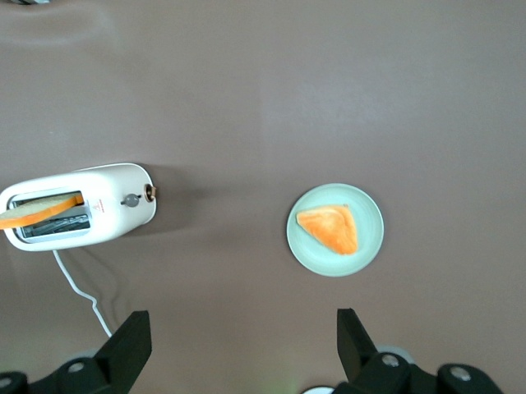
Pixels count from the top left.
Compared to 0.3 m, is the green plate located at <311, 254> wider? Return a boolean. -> false
